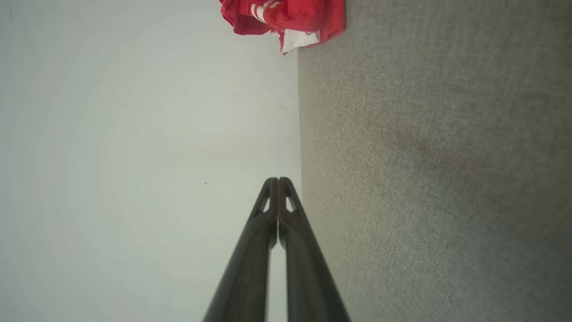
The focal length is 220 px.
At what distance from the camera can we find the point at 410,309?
0.399 ft

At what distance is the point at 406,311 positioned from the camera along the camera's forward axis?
12.4cm
